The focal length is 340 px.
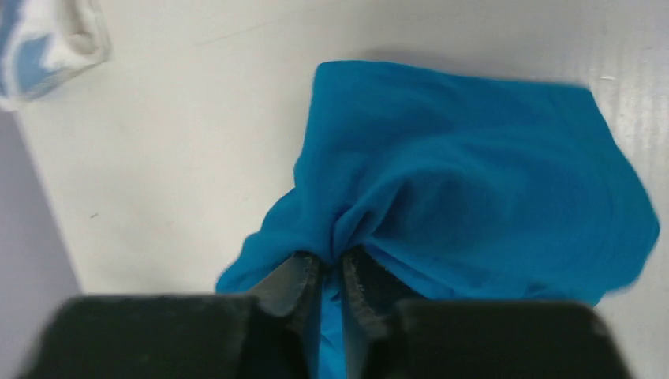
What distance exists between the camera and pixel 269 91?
0.280 m

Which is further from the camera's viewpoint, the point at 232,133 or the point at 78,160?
the point at 78,160

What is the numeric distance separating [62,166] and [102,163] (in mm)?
112

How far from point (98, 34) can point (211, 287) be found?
293 mm

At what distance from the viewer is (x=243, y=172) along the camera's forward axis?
31.9 cm

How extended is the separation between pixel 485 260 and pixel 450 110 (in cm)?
8.9

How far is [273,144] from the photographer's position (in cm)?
29.3

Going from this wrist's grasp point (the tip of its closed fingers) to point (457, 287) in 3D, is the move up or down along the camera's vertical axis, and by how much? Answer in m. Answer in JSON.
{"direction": "down", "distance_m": 0.037}

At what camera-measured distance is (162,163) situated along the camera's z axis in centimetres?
37.4

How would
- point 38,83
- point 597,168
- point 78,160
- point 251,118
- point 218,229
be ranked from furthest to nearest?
1. point 78,160
2. point 38,83
3. point 218,229
4. point 251,118
5. point 597,168

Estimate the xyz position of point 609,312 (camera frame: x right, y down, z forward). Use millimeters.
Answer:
(26, 12, 32)

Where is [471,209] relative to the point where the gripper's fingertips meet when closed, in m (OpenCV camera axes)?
(0.079, -0.006, 0.040)

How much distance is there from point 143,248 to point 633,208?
0.486 metres

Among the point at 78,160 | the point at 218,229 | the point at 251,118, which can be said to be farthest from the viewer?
the point at 78,160

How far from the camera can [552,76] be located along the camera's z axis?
0.612ft

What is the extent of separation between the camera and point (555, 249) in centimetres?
18.8

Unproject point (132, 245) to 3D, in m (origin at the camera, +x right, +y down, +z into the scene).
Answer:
(-0.265, 0.076, 0.451)

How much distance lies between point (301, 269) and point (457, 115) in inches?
5.59

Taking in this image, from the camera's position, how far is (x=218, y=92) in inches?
12.10

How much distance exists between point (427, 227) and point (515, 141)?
0.219 feet

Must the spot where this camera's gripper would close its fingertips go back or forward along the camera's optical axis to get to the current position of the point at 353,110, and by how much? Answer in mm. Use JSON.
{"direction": "forward", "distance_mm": 47}

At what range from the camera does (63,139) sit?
0.469 metres

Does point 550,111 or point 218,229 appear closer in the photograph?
point 550,111

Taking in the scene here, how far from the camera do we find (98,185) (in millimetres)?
455

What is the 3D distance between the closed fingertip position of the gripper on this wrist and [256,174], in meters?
0.180

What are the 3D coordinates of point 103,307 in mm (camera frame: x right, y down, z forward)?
(-22, 12, 33)

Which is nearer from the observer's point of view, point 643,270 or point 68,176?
point 643,270
